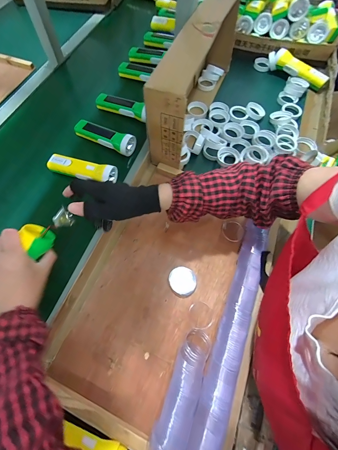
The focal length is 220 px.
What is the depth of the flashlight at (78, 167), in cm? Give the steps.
Edges: (47, 162), (117, 176)
Physical size: about 17.6 cm
Size in the image = sqrt((117 - 47)^2 + (176 - 162)^2) = 71 px
Depth = focal length * physical size / size in the image = 220 * 17.6 / 71 = 54.5 cm
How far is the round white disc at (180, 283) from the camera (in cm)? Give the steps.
Edges: (182, 266), (182, 297)
Physical size: about 6.1 cm
Size in the image = 297 - 266 = 31 px
Depth = focal length * physical size / size in the image = 220 * 6.1 / 31 = 43.3 cm
